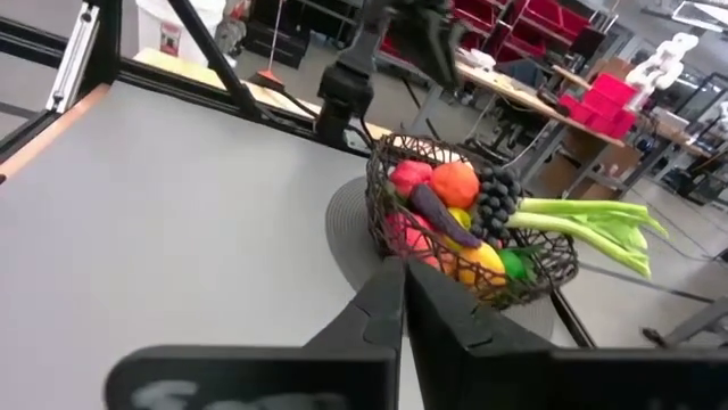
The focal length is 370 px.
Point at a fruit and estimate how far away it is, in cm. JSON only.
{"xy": [453, 181], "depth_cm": 50.3}
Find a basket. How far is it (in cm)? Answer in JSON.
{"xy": [512, 294], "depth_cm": 39.9}
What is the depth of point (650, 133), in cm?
304.5
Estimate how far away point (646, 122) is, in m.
2.952
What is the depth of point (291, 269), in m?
0.413
